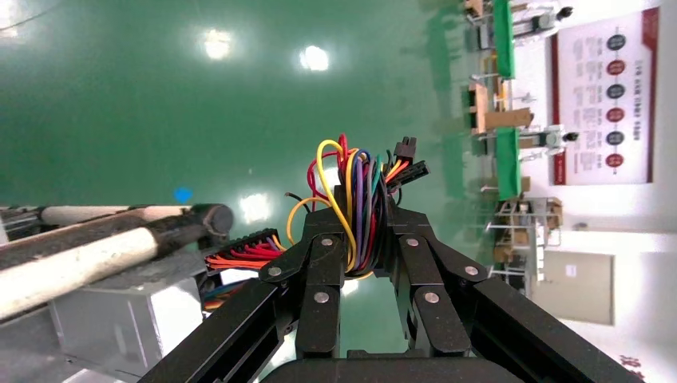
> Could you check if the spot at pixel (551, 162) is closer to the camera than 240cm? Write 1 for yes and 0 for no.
0
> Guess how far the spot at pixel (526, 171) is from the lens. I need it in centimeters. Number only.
414.7
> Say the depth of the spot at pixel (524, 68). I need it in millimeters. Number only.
3786
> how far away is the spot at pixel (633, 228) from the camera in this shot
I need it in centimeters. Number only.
382.2
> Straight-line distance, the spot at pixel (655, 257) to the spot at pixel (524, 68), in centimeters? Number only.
252.7
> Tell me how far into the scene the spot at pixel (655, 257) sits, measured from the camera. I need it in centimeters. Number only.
379.4
